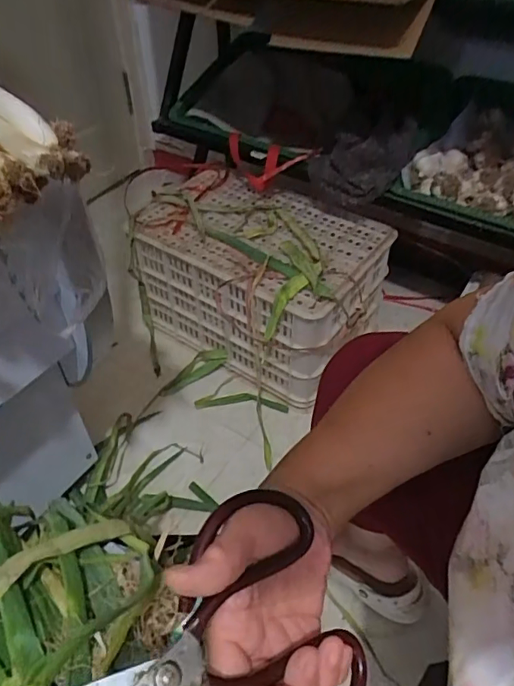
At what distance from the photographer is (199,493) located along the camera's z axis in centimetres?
91.7

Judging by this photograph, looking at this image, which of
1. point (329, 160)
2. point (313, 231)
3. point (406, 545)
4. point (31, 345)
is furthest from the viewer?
point (313, 231)

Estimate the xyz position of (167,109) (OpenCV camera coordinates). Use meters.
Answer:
(-0.146, -0.379, 0.835)

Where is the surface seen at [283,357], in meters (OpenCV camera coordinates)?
(0.049, 0.027, 0.927)

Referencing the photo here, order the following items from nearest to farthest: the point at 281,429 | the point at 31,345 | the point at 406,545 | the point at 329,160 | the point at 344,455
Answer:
the point at 344,455 < the point at 406,545 < the point at 31,345 < the point at 329,160 < the point at 281,429

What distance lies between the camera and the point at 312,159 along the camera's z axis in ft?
2.725

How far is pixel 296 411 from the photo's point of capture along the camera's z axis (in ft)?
3.304

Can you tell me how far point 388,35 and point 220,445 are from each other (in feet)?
2.336

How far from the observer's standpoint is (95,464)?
0.923 meters

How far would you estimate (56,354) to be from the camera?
2.041ft

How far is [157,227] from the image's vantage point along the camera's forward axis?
2.996 feet

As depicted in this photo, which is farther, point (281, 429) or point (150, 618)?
point (281, 429)

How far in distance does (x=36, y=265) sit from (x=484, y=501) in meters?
0.415

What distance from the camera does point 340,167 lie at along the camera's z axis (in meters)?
0.806

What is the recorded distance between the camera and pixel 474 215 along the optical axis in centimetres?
78.5

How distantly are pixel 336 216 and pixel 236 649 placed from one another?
74.2 cm

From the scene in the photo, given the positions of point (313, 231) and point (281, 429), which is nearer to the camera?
point (313, 231)

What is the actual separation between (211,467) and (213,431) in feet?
0.243

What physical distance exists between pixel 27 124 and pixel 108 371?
0.764m

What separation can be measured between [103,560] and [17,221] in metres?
0.320

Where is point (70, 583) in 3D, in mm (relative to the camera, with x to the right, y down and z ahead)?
(-164, 210, 450)

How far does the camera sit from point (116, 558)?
1.637ft

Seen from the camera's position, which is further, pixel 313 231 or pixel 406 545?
pixel 313 231
